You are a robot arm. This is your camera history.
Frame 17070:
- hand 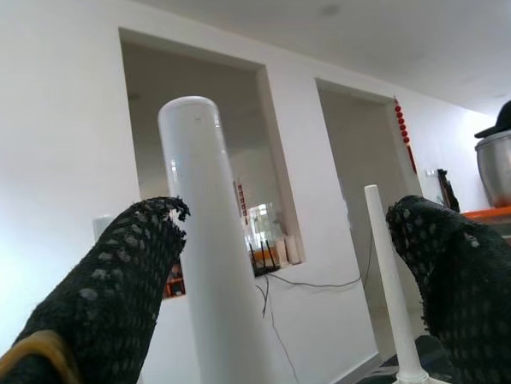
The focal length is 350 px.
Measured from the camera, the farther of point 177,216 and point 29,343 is point 177,216.
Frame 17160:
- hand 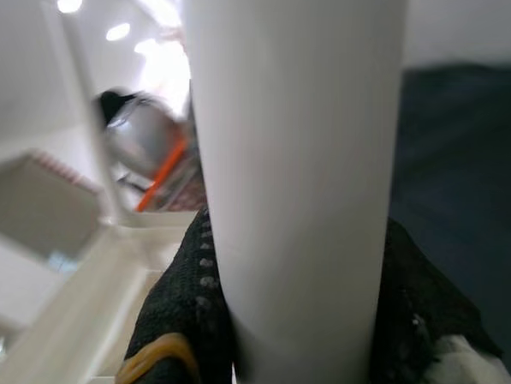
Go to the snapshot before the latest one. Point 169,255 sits 3 in from the camera.
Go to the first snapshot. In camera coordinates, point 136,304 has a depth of 3 in.
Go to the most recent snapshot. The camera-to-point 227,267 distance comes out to 2 in.
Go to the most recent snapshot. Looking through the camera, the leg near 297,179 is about 2 in away.
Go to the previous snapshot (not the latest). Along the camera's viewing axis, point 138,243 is 3 in out.
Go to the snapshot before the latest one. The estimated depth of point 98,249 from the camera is 3 in.
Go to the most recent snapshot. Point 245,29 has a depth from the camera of 2 in.
